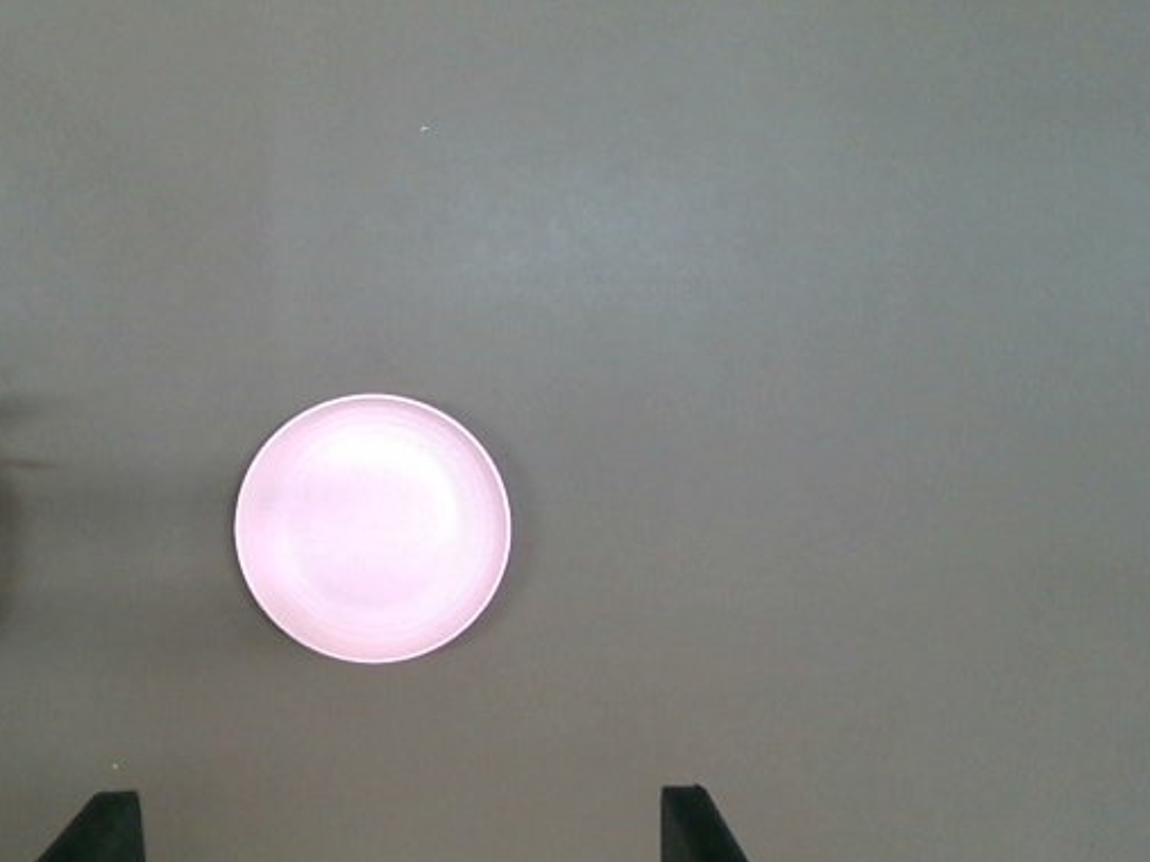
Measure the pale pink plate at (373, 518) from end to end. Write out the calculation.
Real span ≈ 19.6 cm
Edges: (237, 528), (509, 528)
Span in the image = 509 - 237 = 272 px
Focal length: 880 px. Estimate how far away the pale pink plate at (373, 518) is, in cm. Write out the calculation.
Depth = focal length · real span / span in the image = 880 · 19.6 / 272 = 63.4 cm
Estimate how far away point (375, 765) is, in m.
0.682
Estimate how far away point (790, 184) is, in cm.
63.2
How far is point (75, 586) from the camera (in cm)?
64.8
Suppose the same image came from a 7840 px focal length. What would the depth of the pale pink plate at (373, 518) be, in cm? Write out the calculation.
Depth = focal length · real span / span in the image = 7840 · 19.6 / 272 = 564.9 cm
